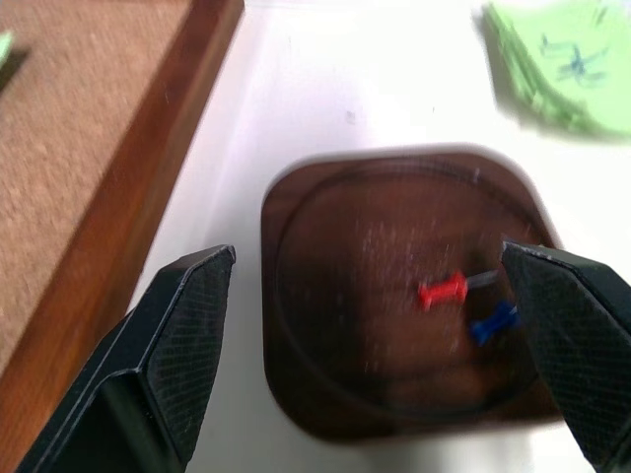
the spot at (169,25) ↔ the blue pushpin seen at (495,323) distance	19.9 cm
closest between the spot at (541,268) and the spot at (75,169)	the spot at (541,268)
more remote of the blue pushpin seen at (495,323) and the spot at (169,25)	the spot at (169,25)
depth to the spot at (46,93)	16.6 cm
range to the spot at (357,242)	12.7 cm
